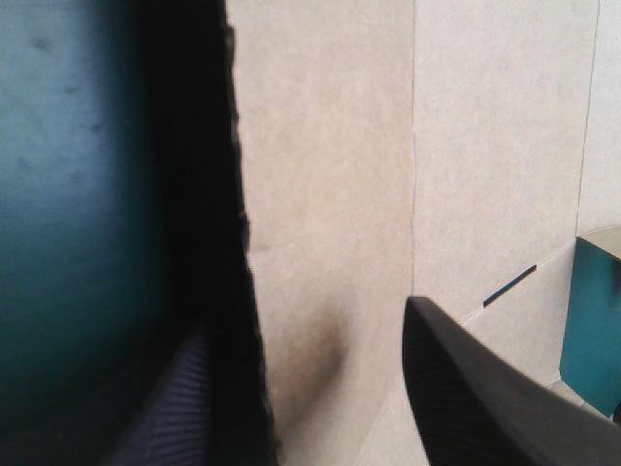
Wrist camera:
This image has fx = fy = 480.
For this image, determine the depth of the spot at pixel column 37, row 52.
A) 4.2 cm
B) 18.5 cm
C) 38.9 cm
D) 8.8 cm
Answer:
D
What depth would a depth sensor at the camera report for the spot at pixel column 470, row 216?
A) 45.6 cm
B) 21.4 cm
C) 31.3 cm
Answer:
B
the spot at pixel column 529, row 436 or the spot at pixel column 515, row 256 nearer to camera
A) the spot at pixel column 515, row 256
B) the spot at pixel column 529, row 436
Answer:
B
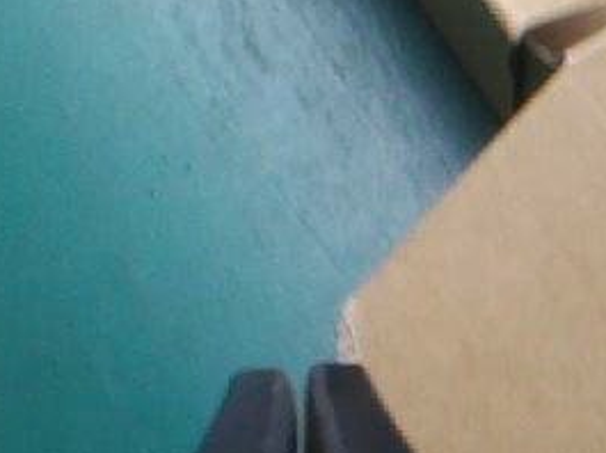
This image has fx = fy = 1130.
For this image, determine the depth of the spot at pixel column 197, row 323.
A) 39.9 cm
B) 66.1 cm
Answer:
A
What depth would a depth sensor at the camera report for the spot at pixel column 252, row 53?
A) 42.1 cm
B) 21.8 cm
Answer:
A
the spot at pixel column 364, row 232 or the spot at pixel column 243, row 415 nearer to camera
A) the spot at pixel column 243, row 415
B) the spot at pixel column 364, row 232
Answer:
A
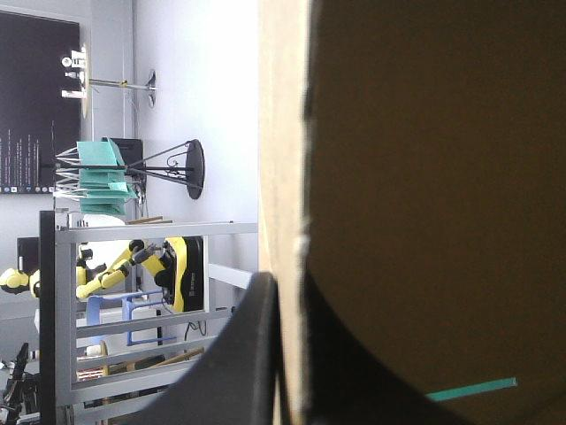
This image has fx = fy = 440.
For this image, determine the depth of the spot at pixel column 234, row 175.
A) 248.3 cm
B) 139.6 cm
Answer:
A
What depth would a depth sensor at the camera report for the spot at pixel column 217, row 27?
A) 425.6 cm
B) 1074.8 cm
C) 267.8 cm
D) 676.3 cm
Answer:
C
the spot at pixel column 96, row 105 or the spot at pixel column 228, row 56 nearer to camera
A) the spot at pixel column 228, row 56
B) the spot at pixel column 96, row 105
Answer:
A
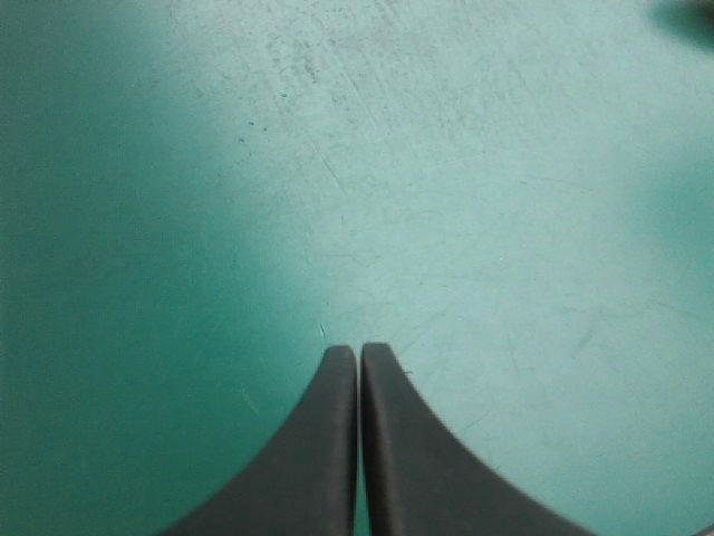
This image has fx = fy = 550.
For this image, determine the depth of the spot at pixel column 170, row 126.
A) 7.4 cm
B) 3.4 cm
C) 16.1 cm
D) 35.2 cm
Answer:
D
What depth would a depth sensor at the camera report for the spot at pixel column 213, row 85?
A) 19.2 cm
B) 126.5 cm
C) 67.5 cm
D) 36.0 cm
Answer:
D
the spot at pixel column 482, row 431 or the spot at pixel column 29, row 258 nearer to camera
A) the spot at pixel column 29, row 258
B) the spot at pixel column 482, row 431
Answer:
B
